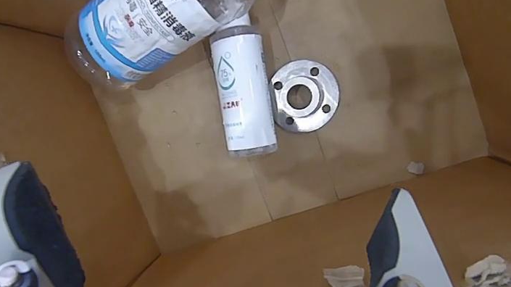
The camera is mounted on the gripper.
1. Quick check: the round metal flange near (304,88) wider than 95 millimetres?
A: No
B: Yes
A
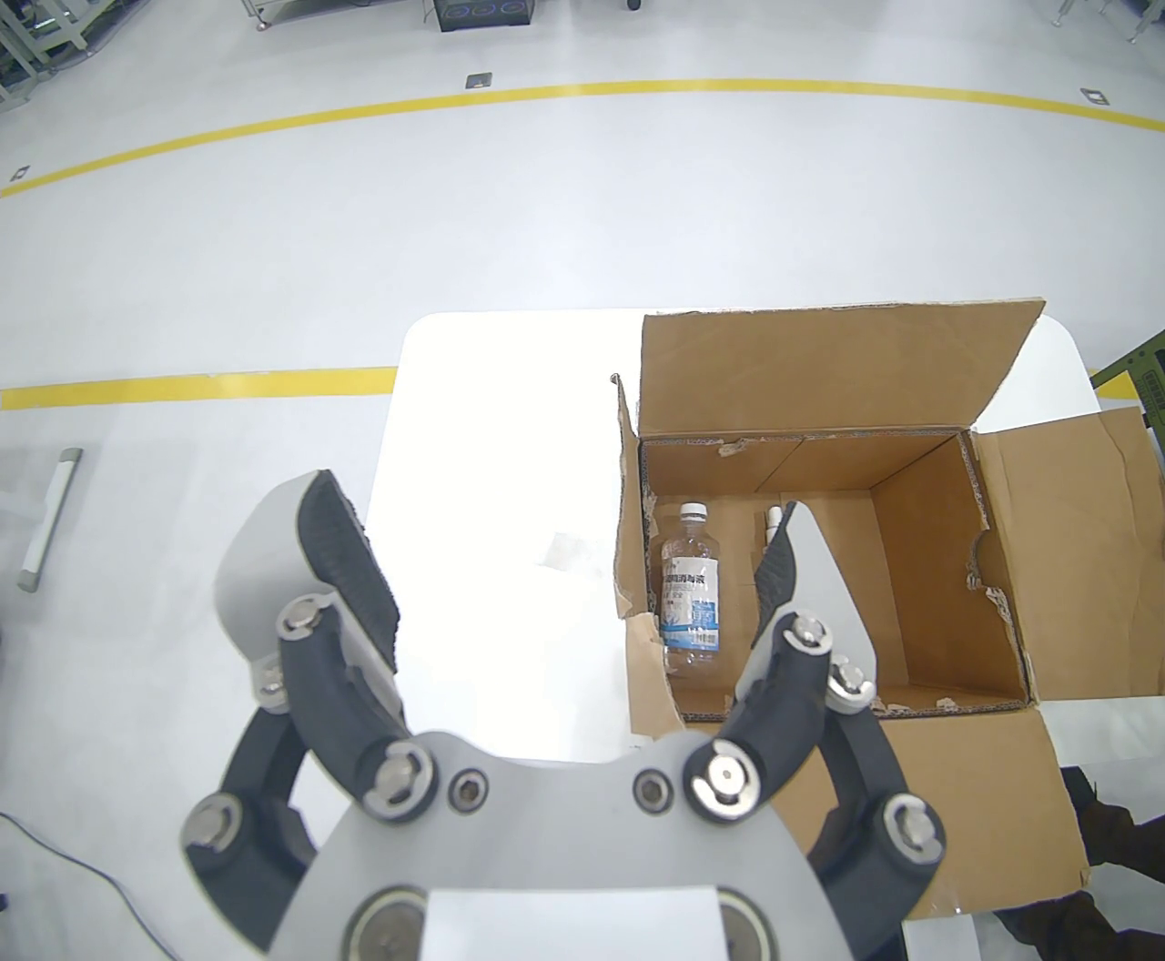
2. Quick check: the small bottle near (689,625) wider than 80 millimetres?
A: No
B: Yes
A
